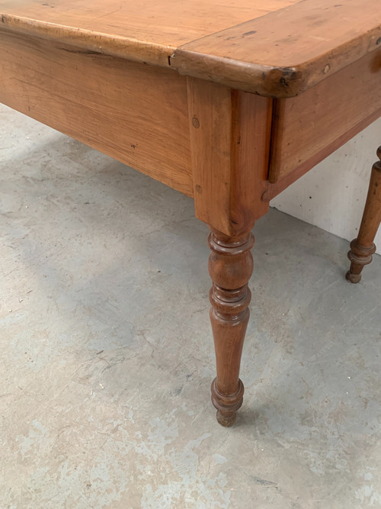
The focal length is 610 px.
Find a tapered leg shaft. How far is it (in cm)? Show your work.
Location: (229, 317)
Edge pixels: (226, 424), (231, 238)
Size in the image = √((231 - 226)² + (424 - 238)²) = 186 px
Physical size ≈ 39.0 cm
Distance from the camera = focal length × physical size / size in the image = 610 × 39.0 / 186 = 127.9 cm
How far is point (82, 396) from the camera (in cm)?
164.8
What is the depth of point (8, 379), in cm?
170.9
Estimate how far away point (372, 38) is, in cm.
99.4
